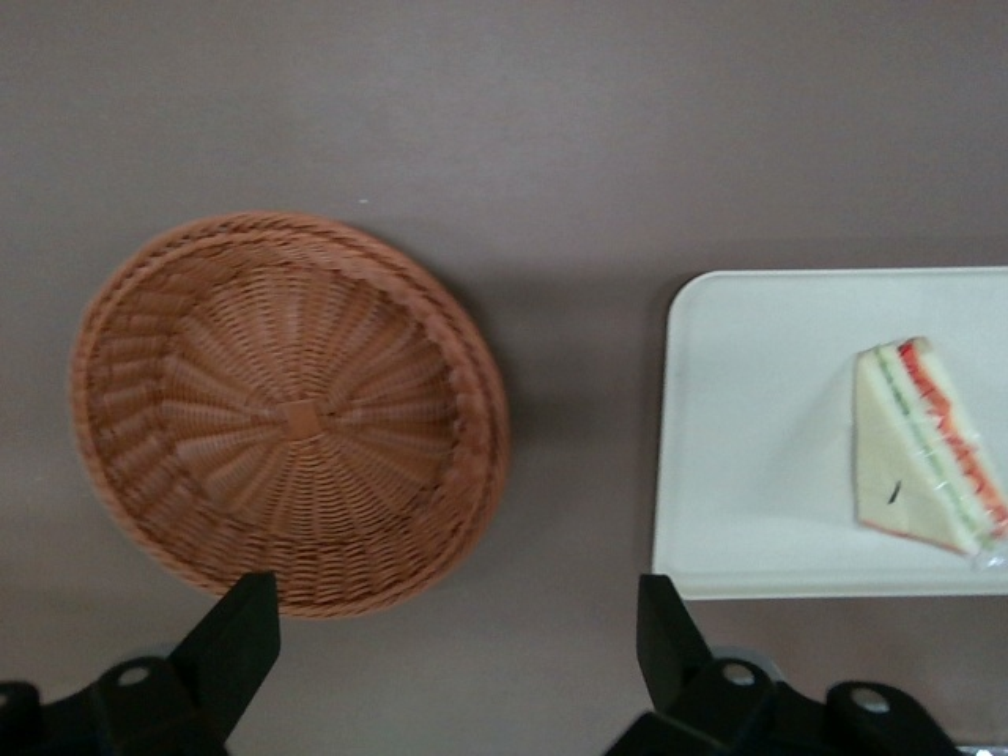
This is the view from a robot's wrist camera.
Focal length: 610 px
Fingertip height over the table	29 centimetres.
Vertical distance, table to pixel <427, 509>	2 centimetres.
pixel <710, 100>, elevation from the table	0 centimetres.
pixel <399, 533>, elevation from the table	2 centimetres.
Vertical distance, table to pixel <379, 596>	5 centimetres.
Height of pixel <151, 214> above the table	0 centimetres.
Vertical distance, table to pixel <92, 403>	5 centimetres.
